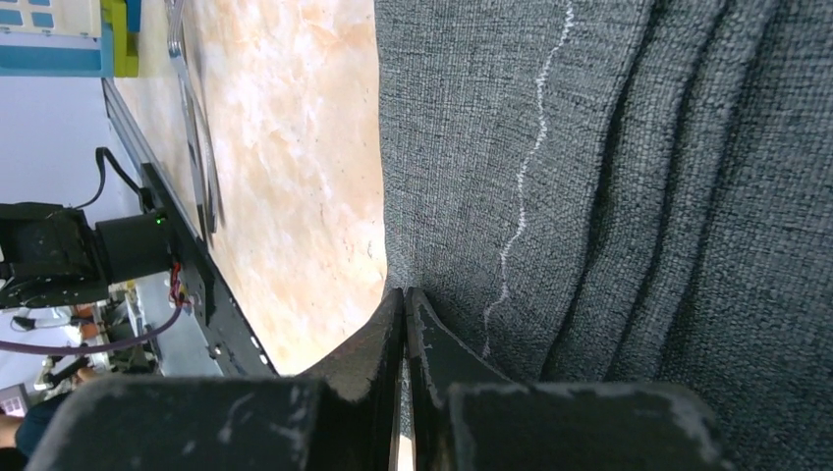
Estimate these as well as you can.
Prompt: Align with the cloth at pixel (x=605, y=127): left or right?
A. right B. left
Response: A

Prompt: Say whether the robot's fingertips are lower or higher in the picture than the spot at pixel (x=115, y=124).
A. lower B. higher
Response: A

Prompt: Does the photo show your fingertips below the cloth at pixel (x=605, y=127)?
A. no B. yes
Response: B

